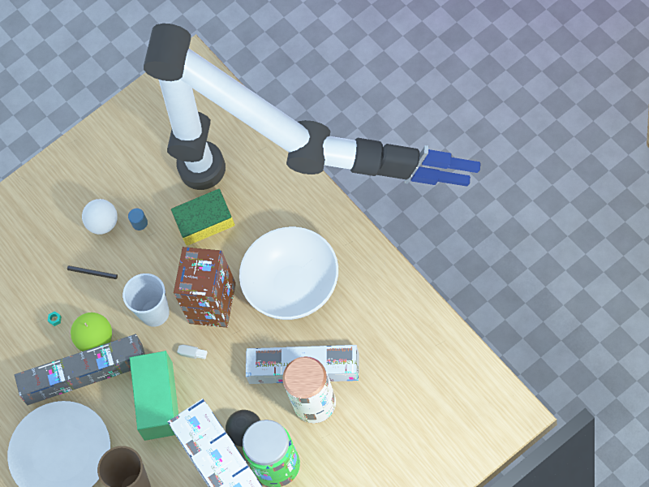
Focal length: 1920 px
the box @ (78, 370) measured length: 20 cm
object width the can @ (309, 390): 6 cm
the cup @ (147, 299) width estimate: 8 cm
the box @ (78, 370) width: 5 cm
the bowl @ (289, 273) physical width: 15 cm
